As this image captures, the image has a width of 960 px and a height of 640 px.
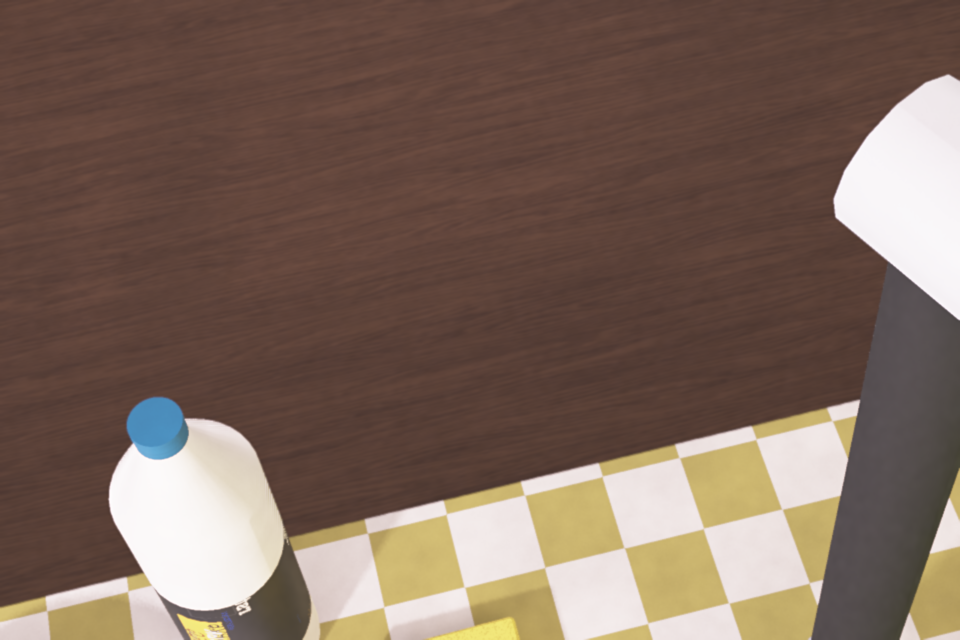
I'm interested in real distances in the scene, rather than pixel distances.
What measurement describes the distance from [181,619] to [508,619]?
22.2cm

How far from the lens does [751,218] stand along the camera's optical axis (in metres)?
2.04

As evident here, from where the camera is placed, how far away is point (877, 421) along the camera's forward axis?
0.64 metres

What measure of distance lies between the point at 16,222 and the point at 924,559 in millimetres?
1577

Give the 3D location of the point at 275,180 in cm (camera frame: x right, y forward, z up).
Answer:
(-26.1, 211.1, 17.8)

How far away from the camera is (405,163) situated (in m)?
2.11

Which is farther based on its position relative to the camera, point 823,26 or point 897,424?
point 823,26

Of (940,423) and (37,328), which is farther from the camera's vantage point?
(37,328)

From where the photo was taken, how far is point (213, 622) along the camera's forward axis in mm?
1009

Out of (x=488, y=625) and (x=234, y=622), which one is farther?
(x=488, y=625)

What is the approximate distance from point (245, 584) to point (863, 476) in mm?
430

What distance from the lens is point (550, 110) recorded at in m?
2.14

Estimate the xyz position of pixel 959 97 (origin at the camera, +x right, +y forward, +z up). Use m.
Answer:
(0.151, 0.522, 0.070)

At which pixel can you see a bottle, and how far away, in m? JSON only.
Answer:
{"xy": [208, 530], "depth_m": 0.921}

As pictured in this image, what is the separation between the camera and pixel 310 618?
1.11 metres

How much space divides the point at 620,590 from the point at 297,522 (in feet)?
2.53

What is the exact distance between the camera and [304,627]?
109.5 centimetres

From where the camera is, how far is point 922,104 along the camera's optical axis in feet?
1.70
